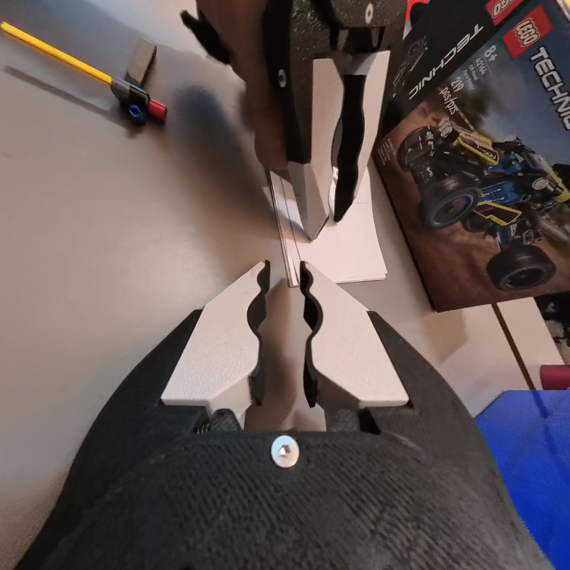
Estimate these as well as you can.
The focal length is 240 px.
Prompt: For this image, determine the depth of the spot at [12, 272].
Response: 0.097 m

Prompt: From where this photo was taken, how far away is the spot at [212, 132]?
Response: 0.166 m

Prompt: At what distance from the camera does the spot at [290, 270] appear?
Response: 0.168 m

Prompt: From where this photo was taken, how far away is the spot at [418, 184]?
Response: 0.232 m

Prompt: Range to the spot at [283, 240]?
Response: 0.172 m

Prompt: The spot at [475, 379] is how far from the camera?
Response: 0.252 m

